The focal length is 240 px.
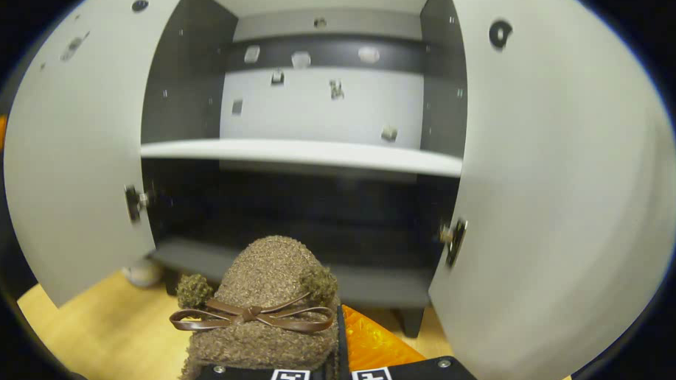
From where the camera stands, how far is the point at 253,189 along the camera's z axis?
530 millimetres

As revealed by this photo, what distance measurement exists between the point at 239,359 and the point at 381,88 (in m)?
0.579

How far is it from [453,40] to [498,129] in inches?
8.84

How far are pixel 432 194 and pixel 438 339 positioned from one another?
0.913 feet

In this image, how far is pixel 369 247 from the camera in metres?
0.419

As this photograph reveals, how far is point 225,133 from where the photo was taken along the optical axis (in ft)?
1.816

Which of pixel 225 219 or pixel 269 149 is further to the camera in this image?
pixel 225 219

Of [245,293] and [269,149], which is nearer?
[245,293]

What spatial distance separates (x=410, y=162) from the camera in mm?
250

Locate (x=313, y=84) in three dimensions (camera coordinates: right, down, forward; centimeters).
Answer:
(-5.5, -28.8, 50.8)

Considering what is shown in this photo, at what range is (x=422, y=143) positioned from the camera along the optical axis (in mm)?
504

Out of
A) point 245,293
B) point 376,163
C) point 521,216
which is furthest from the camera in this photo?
point 376,163

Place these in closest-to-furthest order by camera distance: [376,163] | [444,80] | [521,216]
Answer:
[521,216] → [376,163] → [444,80]

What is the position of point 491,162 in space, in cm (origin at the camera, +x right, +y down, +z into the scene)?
(14.6, -3.0, 18.7)

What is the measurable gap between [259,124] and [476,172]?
0.500 metres

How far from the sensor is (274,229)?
1.531 feet

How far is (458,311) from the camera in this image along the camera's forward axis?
19.4cm

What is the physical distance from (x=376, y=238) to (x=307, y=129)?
0.325 meters

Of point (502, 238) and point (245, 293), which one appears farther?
point (502, 238)

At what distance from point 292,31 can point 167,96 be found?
1.184 feet

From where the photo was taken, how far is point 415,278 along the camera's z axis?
1.042ft

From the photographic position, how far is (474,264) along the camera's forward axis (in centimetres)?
19.4

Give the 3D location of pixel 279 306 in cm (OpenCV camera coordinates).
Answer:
(-2.7, 6.3, 9.6)
